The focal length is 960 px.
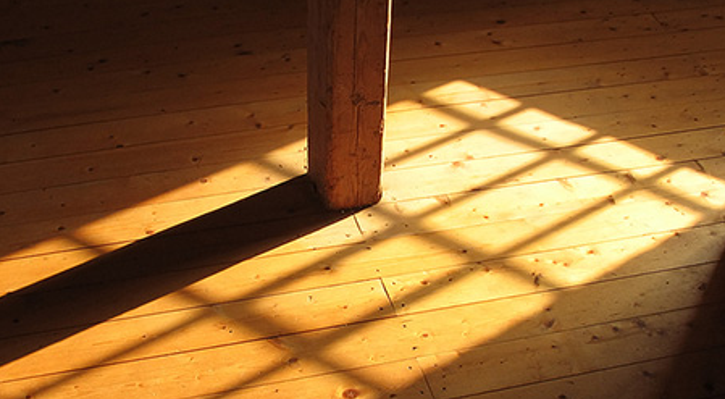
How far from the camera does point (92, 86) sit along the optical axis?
3.24 metres

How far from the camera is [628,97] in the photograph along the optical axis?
10.8 ft

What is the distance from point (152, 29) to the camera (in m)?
3.57

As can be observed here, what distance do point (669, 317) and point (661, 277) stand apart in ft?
0.50

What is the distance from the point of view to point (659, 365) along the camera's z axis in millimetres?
2308

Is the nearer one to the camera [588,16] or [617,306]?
[617,306]

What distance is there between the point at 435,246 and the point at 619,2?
1.75 m

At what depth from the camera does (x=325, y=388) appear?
7.25 ft

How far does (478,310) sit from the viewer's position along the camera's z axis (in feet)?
7.98

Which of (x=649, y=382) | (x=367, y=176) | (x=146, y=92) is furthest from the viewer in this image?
(x=146, y=92)

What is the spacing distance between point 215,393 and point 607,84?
188cm

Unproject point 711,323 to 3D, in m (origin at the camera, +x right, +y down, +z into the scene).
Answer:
(0.89, 0.32, 2.43)

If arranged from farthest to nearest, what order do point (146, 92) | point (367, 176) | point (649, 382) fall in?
point (146, 92) → point (367, 176) → point (649, 382)

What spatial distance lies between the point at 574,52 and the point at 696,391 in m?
1.62

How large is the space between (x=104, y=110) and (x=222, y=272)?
35.7 inches

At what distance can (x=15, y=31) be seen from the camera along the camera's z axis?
3531mm

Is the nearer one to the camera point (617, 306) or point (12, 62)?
point (617, 306)

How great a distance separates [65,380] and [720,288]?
1682 mm

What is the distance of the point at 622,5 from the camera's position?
3.84 m

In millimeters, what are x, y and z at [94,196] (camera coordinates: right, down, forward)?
(-775, -9, 2763)

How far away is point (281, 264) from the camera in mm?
2550

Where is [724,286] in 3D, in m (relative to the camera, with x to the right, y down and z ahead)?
(0.96, 0.23, 2.54)

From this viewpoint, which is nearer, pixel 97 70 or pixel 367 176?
pixel 367 176
